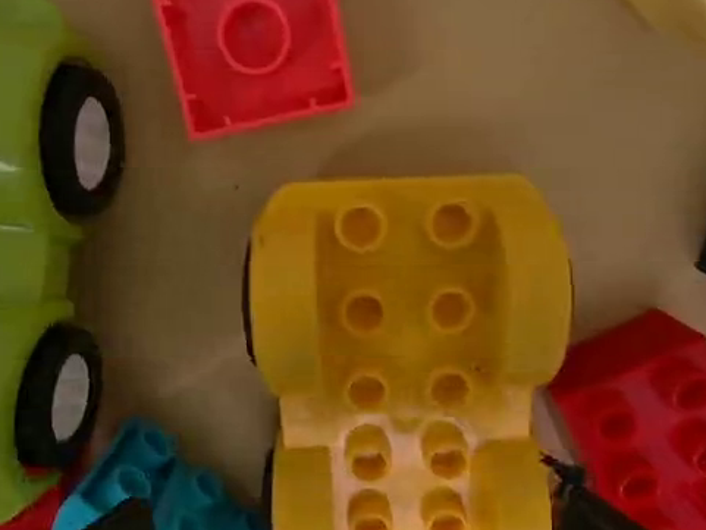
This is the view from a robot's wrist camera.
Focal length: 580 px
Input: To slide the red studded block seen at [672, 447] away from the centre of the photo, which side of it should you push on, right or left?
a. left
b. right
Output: a
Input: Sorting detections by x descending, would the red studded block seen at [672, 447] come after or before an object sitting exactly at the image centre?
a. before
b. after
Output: a
